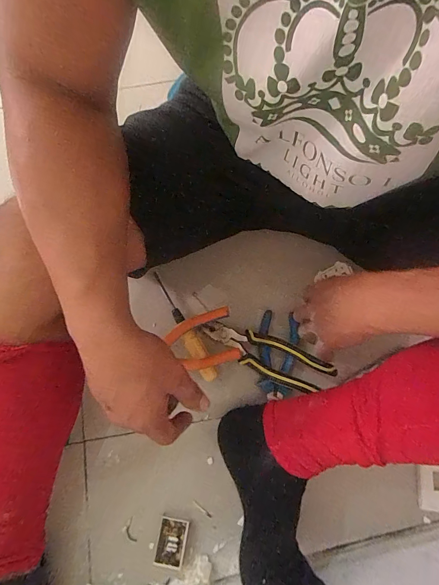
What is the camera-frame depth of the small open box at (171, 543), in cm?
41.8
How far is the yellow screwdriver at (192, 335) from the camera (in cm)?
48.7
